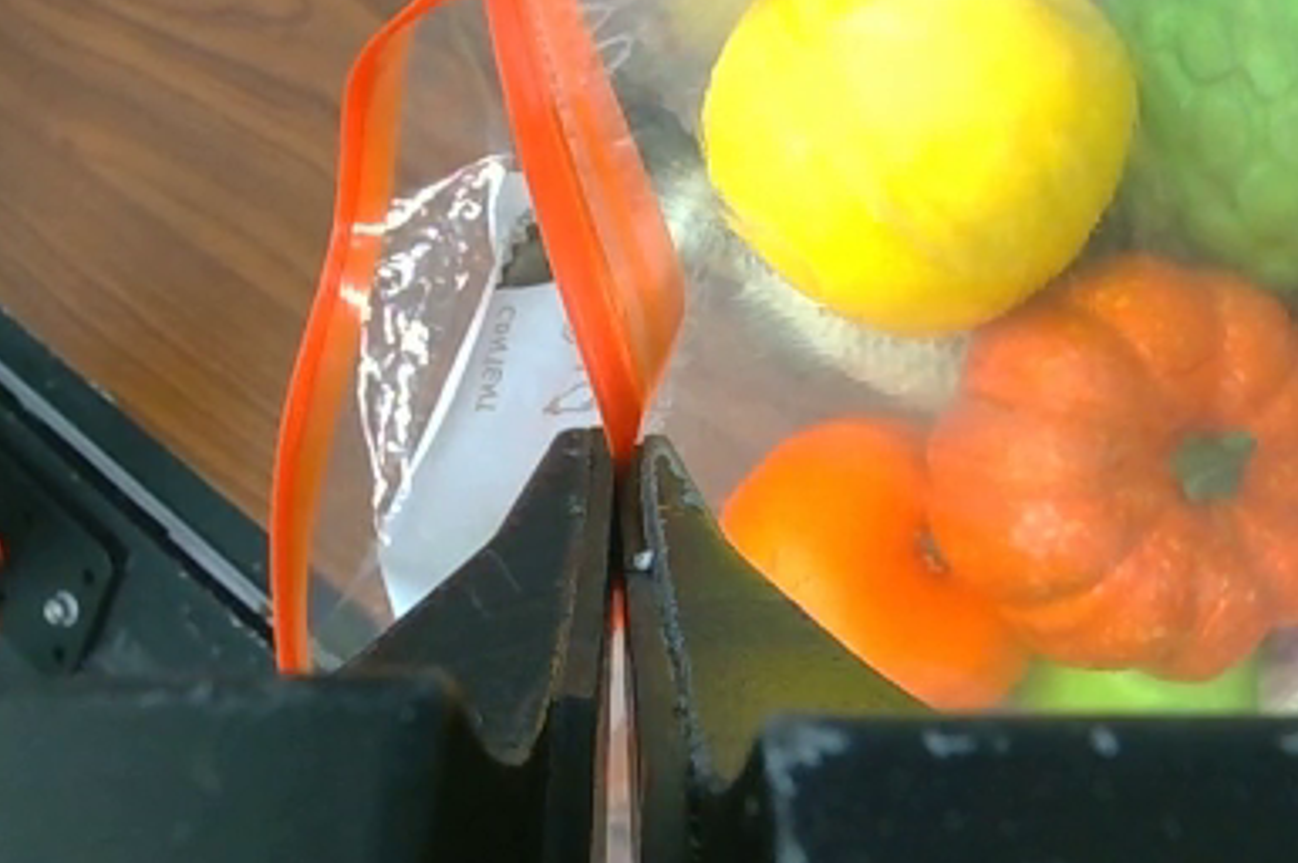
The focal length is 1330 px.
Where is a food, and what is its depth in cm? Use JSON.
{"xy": [922, 99], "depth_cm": 22.4}
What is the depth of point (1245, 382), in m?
0.239
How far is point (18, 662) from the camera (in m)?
0.554
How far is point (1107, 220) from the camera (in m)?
0.244
